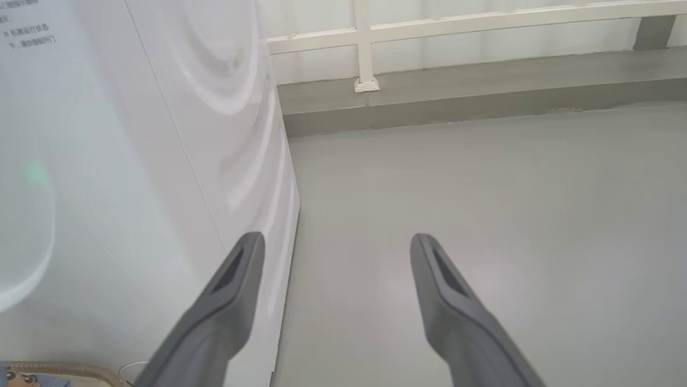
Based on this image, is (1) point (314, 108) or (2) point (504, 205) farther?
(1) point (314, 108)

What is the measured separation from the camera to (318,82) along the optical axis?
1061 mm

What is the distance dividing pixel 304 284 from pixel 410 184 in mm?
324

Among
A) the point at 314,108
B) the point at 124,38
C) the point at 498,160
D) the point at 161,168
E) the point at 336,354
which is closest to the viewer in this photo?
the point at 124,38

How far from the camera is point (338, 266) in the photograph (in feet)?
2.04

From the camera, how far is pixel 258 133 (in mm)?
465

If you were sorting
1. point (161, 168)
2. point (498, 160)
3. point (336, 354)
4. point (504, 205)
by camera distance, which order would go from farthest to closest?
point (498, 160) > point (504, 205) > point (336, 354) > point (161, 168)

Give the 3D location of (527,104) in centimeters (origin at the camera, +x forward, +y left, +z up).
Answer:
(94.9, -46.5, 22.7)

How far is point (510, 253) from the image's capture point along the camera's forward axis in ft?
1.98

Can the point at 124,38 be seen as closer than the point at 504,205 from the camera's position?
Yes

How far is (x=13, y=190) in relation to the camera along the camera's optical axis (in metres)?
0.26

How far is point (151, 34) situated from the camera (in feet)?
0.78

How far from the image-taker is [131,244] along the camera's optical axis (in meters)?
0.27

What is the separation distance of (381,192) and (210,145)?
0.49 m

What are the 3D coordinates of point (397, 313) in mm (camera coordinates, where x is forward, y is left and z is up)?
(534, -74, -172)

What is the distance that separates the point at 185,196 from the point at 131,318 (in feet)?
0.47

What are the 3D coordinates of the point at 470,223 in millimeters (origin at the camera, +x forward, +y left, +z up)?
(669, -224, -54)

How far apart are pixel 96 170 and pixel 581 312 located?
22.79 inches

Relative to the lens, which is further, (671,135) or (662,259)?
(671,135)

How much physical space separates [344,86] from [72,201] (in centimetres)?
86.8

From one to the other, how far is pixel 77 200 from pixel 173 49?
0.422 feet

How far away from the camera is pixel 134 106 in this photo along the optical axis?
21.8 cm

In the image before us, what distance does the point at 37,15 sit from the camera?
173mm
